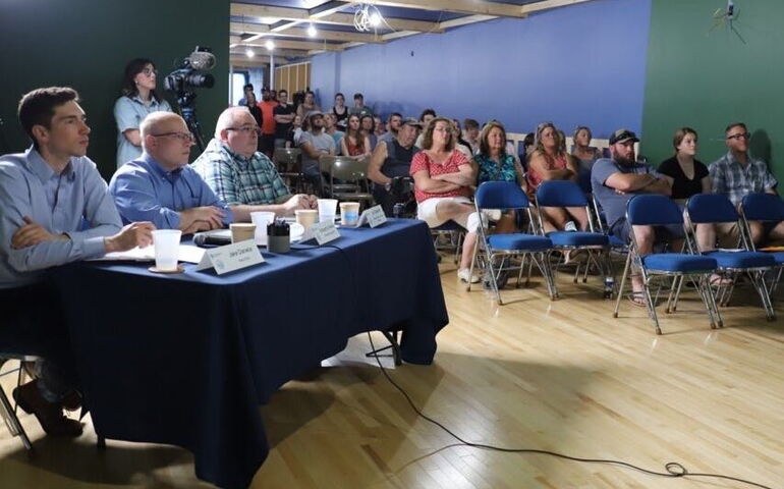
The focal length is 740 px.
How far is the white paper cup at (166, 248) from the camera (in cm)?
221.9
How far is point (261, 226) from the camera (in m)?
2.764
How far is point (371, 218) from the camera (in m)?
3.449
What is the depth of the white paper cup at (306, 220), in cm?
305.7
